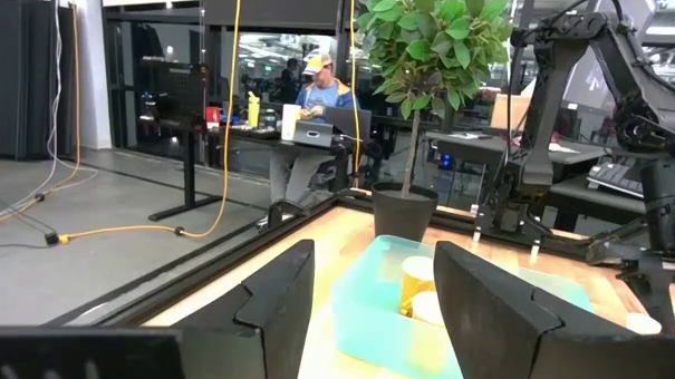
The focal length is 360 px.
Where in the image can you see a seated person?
(318,86)

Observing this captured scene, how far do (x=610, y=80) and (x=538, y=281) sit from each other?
0.995 feet

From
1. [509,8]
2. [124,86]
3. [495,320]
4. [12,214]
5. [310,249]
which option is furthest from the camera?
[124,86]

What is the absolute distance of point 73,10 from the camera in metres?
4.204

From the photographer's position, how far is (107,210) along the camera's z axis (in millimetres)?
2982

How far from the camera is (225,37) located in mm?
3597

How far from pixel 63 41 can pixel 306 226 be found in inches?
197.02

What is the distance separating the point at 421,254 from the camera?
476 millimetres

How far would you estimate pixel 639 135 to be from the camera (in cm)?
44.2

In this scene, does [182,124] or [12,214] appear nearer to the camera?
[182,124]

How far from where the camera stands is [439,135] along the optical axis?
132.4 centimetres

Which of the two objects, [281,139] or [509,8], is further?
[281,139]

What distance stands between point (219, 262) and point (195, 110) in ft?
7.138

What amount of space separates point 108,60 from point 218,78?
1986 millimetres

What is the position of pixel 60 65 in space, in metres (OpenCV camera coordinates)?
(-3.196, -1.436, 4.199)

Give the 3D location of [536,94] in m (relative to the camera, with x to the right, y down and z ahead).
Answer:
(0.352, -0.169, 0.635)

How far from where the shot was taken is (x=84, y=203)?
120.96 inches

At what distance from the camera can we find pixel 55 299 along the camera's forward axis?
1776mm
